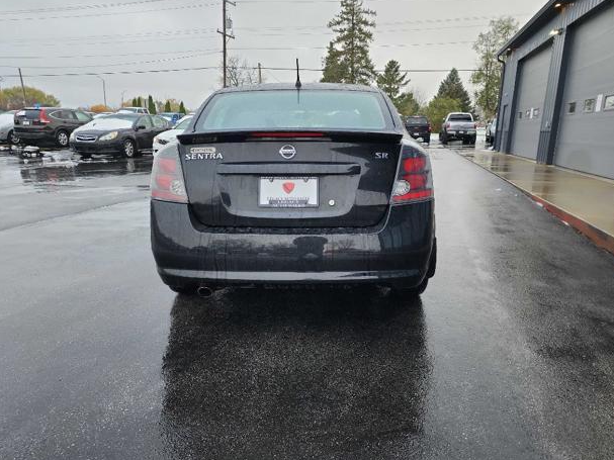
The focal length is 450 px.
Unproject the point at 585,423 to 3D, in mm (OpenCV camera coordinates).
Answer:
(1278, 888, 2055)

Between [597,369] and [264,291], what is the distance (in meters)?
2.35

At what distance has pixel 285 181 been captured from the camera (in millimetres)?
2567

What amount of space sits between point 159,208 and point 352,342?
1467mm

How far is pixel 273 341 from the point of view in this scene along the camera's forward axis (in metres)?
2.87

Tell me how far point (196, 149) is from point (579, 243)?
4.92m

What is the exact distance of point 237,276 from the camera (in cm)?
258

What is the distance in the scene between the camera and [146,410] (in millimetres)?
2151

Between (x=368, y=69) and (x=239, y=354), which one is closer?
(x=239, y=354)

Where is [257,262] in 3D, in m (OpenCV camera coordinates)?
(-0.28, 0.19, 2.56)

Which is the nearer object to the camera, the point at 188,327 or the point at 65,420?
the point at 65,420

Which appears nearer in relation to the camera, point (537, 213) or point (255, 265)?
point (255, 265)

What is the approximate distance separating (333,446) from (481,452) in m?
0.62

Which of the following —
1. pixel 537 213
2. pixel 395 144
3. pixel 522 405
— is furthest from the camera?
pixel 537 213

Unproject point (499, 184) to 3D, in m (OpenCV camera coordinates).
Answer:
(4.59, -1.09, 10.66)

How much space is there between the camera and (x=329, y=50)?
215ft

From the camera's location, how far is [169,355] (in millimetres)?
2695

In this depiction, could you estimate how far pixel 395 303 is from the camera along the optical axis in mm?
3467

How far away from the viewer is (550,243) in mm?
5441

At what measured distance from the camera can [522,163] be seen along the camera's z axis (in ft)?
51.5

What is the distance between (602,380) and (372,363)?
4.02 feet

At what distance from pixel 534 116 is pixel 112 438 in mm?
18348

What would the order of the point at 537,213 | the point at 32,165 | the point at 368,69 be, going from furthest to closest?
1. the point at 368,69
2. the point at 32,165
3. the point at 537,213
